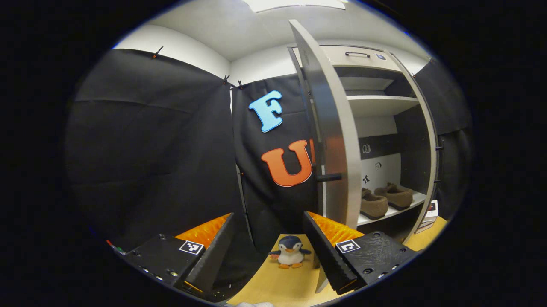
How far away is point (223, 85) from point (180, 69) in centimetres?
40.4

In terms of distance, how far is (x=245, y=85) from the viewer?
1011 millimetres

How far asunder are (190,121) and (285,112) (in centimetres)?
64.2

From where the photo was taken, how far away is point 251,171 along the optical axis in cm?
95.3

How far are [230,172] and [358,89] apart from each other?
972 millimetres

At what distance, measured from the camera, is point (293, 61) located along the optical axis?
0.375m

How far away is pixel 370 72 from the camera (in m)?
0.347

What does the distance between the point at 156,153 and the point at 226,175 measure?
1.586 feet

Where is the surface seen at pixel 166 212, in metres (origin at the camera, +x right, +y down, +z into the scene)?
(-0.498, 0.309, 0.441)

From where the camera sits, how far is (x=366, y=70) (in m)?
0.341

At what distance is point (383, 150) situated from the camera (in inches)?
21.73

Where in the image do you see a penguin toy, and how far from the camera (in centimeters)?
(290, 253), 46.7 centimeters

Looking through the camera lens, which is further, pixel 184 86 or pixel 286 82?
pixel 286 82

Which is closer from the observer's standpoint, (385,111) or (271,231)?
(385,111)

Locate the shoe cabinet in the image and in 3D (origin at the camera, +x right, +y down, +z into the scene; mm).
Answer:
[384, 106], at (450, -220, 383)

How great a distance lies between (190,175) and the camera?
61.2 cm

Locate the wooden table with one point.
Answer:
(281, 281)

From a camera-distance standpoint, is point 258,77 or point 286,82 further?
point 258,77

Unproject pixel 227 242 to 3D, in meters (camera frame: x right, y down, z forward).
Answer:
(-0.044, 0.099, 0.102)

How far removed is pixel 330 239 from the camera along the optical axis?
3.26 inches
